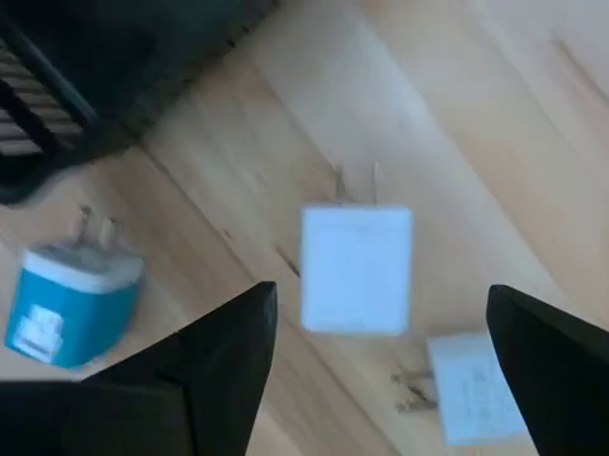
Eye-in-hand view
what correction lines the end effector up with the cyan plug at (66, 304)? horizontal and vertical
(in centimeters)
10.6cm to the left / 1.7cm down.
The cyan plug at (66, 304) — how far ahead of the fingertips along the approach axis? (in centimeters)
2.6cm.
